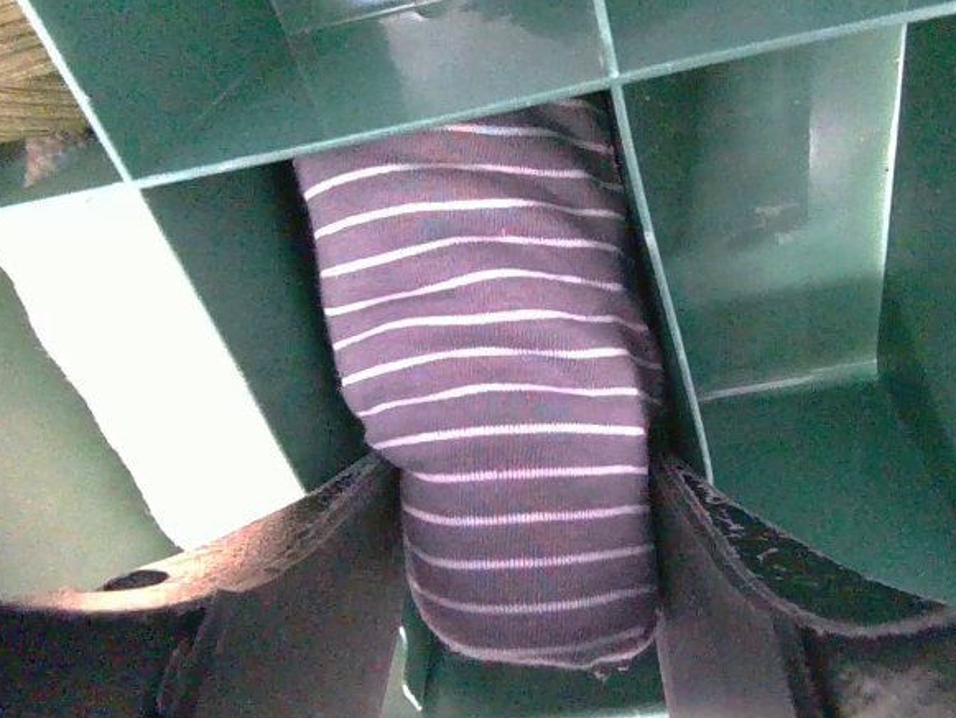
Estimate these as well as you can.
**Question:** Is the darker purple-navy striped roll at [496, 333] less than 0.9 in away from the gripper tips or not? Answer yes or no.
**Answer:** no

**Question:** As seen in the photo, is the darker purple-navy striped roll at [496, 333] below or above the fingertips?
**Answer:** above

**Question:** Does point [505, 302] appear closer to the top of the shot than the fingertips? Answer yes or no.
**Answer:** yes

